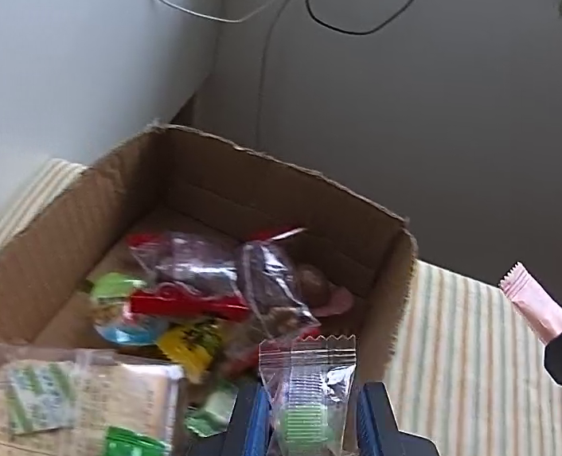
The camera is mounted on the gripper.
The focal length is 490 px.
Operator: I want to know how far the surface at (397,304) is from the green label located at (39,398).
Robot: 6.5 inches.
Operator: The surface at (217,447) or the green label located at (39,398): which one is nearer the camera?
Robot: The surface at (217,447).
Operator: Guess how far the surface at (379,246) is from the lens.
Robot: 10.6 inches.
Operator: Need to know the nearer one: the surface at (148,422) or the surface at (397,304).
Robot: The surface at (148,422).
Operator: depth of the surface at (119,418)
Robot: 6.9 inches.
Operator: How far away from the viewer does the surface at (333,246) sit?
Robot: 11.1 inches.
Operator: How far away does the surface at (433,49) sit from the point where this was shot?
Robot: 23.1 inches.
